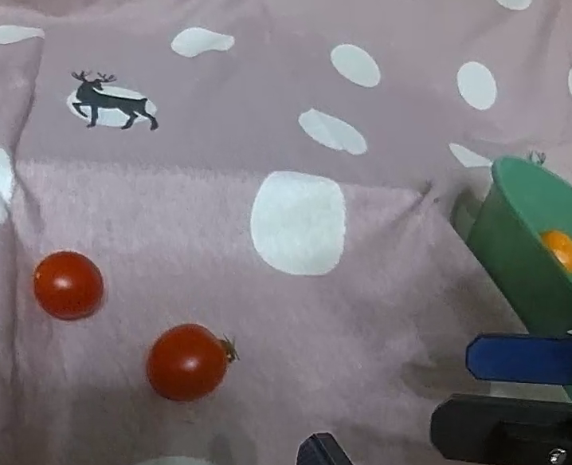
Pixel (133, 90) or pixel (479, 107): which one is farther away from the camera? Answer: Pixel (479, 107).
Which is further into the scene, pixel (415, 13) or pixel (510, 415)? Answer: Pixel (415, 13).
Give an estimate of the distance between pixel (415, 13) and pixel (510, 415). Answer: Around 645 mm.
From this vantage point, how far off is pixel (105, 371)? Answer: Around 180 mm.
